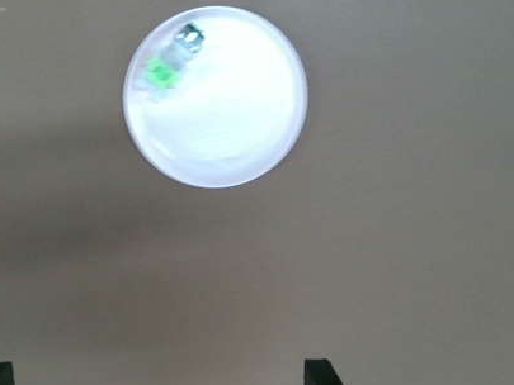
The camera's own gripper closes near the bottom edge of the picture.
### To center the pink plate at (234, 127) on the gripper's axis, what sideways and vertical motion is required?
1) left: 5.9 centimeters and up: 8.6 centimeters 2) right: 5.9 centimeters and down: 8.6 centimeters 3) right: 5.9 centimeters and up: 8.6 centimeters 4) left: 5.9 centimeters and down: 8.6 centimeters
3)

